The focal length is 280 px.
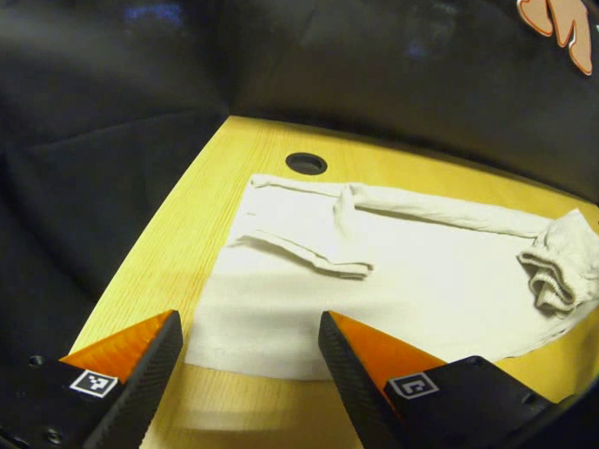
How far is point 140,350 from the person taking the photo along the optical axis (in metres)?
0.095

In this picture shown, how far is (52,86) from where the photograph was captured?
191 mm

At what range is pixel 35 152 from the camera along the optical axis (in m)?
0.233

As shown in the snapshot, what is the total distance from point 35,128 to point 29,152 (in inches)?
1.63

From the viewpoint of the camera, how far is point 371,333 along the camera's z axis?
12.6 centimetres

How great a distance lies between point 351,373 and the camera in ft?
0.335

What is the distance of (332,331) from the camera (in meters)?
0.137

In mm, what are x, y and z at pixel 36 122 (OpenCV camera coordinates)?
(-327, -142, 207)

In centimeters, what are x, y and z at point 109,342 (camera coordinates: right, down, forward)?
(-8.3, 6.4, 9.4)

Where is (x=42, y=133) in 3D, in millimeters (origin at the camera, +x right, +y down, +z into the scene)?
(-327, -128, 223)

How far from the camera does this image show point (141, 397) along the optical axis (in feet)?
0.240

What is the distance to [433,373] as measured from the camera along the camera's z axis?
80 millimetres

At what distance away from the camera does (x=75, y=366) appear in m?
0.065
